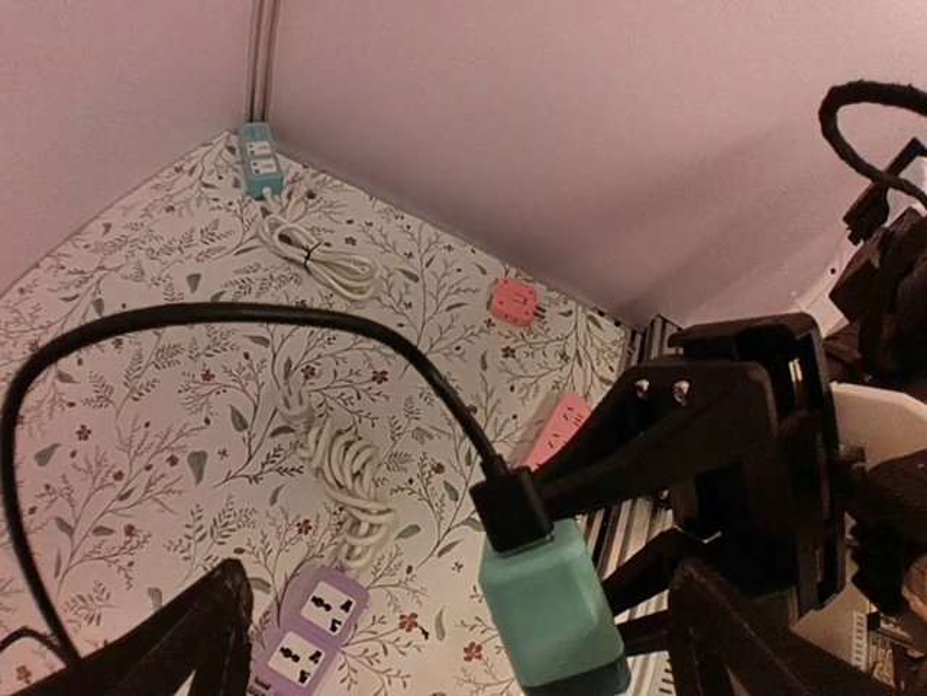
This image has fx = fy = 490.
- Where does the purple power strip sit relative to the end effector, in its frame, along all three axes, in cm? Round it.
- 12cm left, then 26cm down, then 12cm forward
